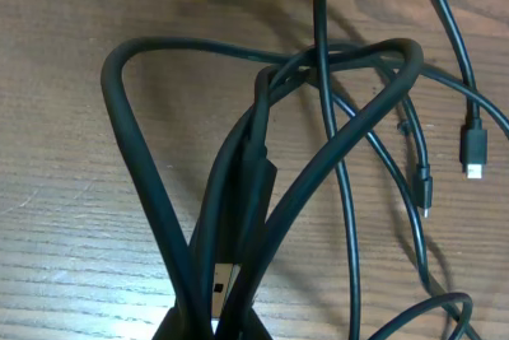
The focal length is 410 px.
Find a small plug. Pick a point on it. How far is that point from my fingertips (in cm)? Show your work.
Where the fingertips would meet: pixel (207, 332), depth ≈ 9.5 cm
Small plug: pixel (475, 134), depth ≈ 22.5 cm
Forward = object depth - fingertip depth = 22.5 - 9.5 = 13.0 cm
Right of the fingertips ≈ 14.6 cm
Down from the fingertips ≈ -6.2 cm
Distance = √(forward² + right² + down²) = √(13.0² + 14.6² + (-6.2)²) = 20.5 cm
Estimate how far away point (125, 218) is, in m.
0.209
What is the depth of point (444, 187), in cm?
23.1
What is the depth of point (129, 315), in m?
0.213
